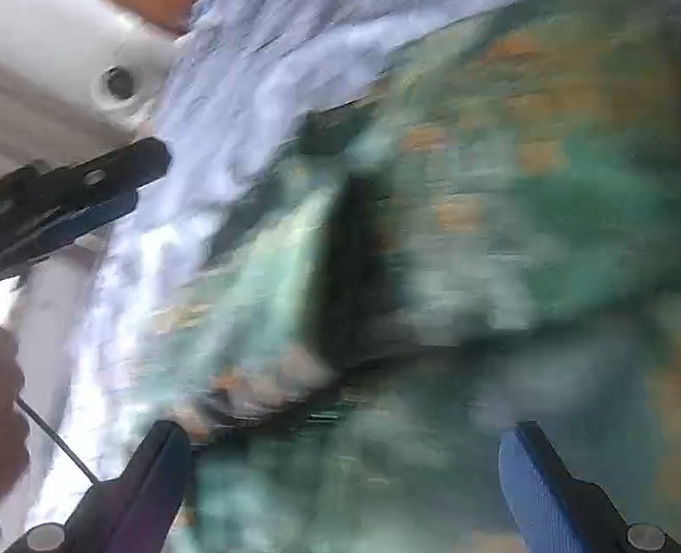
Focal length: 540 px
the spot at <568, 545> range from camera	0.076 m
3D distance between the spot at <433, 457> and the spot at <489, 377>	0.044 m
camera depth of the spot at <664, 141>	0.176 m
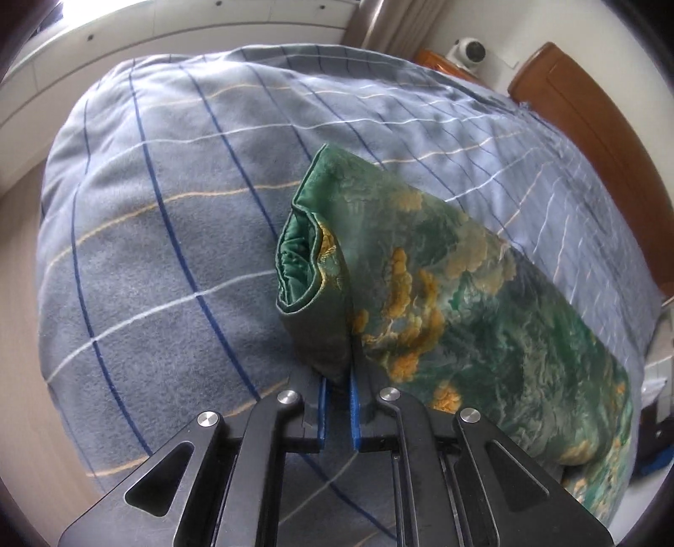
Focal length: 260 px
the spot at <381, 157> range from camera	0.172 m
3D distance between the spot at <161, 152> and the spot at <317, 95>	0.142 m
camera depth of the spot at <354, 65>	0.271 m
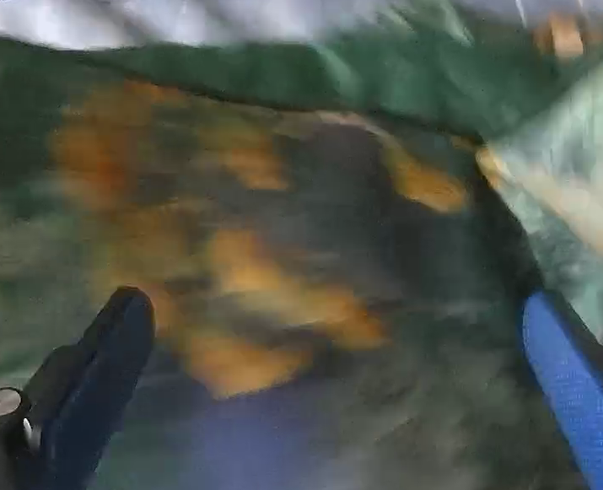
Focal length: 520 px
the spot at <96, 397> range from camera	0.087 m
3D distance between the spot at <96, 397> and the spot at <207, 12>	0.240 m
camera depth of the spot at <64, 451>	0.073 m
